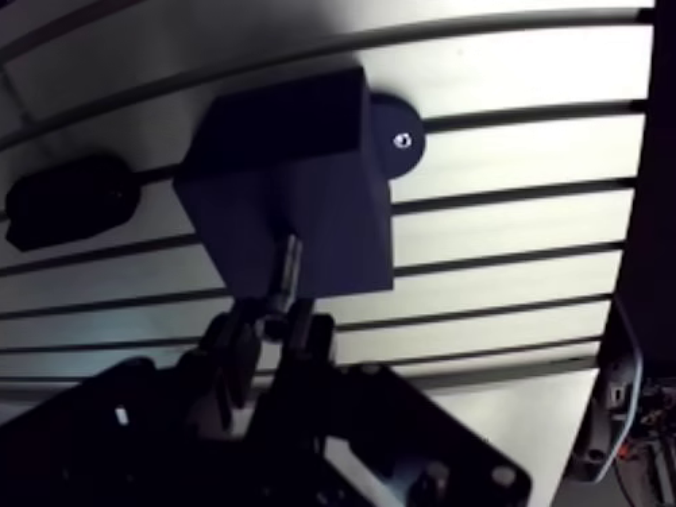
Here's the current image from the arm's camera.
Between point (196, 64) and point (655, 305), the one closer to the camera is point (196, 64).
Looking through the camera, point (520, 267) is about 31 centimeters away.
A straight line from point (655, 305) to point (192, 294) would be 193 centimeters long.
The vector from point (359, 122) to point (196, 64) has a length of 9 centimeters.
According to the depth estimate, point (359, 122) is 19 centimeters from the camera.
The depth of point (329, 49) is 23 centimeters.
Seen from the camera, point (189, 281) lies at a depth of 34 centimeters.
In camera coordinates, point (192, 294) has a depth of 35 centimeters.
